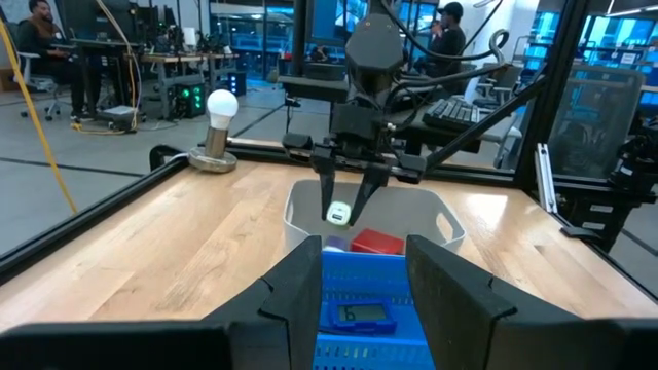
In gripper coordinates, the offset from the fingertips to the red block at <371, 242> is 3.8 cm right, 14.8 cm down and 27.0 cm forward.
